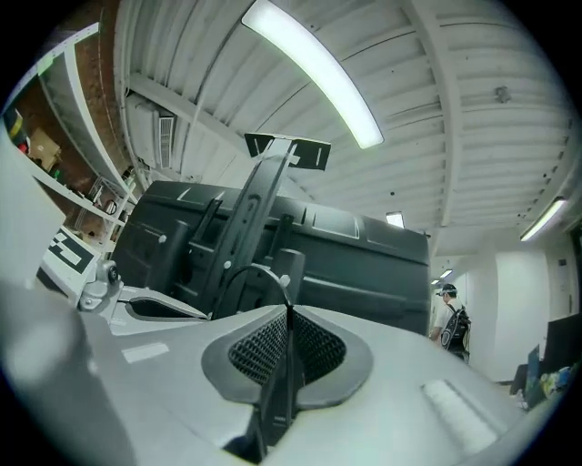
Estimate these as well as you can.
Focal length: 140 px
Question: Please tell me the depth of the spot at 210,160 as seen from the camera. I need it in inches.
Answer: The camera is 72.6 in from the spot at 210,160.

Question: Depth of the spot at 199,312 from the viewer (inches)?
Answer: 5.1 in, roughly.

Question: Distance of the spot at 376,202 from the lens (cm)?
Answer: Approximately 189.9 cm.

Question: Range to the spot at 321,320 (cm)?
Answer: It's 7.7 cm away.

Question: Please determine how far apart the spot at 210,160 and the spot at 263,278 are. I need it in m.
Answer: Around 2.382 m.

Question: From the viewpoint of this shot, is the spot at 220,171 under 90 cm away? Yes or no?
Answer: No.

